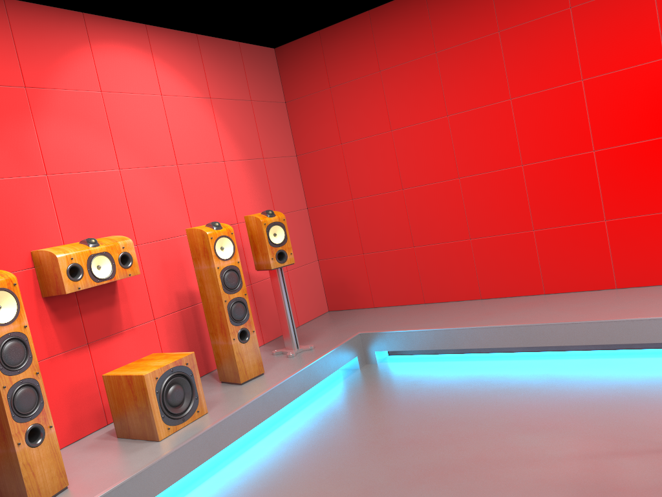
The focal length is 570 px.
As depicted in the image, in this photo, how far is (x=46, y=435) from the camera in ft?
8.33

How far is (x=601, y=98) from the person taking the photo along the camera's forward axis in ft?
13.0

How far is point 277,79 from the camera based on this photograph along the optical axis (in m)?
5.25

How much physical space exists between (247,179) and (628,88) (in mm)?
2876

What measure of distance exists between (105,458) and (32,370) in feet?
2.13

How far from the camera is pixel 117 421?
3.11m

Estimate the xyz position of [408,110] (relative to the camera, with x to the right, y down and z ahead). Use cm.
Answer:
(64, -113, 470)

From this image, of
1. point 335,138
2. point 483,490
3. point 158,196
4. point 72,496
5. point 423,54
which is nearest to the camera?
point 483,490

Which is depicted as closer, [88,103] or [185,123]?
[88,103]

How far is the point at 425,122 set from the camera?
15.3 ft

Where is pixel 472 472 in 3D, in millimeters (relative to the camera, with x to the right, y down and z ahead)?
(618, 980, 2507)

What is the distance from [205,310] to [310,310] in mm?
1628

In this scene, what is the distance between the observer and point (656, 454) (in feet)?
7.72

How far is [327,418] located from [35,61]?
106 inches

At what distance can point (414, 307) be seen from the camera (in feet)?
16.1

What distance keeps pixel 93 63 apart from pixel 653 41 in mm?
3615

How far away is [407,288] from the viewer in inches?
197

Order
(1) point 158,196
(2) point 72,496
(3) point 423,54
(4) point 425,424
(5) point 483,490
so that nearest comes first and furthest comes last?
1. (5) point 483,490
2. (2) point 72,496
3. (4) point 425,424
4. (1) point 158,196
5. (3) point 423,54

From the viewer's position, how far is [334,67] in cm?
499

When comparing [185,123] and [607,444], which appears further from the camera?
[185,123]

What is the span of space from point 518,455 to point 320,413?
1352 millimetres

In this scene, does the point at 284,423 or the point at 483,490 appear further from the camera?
the point at 284,423

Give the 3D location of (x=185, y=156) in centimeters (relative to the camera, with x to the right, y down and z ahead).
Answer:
(-106, -67, 418)
